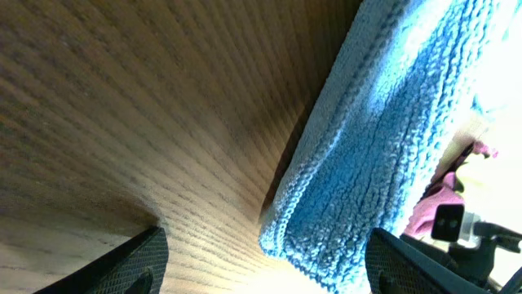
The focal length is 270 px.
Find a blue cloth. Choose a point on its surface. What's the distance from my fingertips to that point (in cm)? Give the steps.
Where the fingertips would meet: at (260, 241), depth ≈ 9.5 cm
Blue cloth: at (397, 95), depth ≈ 10.8 cm
Ahead = object depth - fingertip depth = 10.8 - 9.5 = 1.3 cm
Right of the fingertips ≈ 5.6 cm
Down from the fingertips ≈ -5.5 cm
Distance = √(ahead² + right² + down²) = √(1.3² + 5.6² + (-5.5)²) = 8.0 cm
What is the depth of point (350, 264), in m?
0.103
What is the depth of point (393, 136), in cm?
10.7
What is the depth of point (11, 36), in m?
0.044
